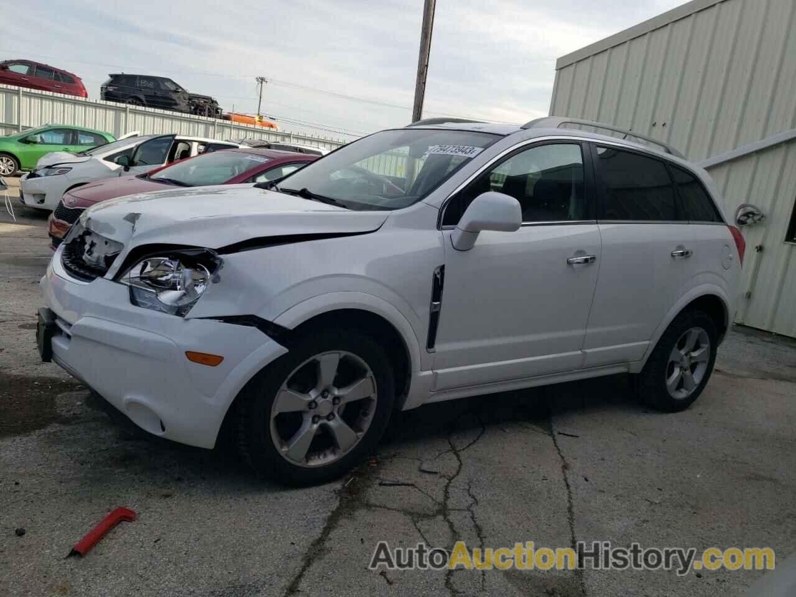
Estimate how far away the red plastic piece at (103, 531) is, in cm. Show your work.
Edge pixels: (67, 556), (132, 510)
Physical span ≈ 30.1 cm
Span in pixels = √((132 − 67)² + (556 − 510)²) = 80 px
Focal length ≈ 700 px
Distance from the camera = focal length × physical span ÷ span in pixels = 700 × 30.1 ÷ 80 = 263.4 cm
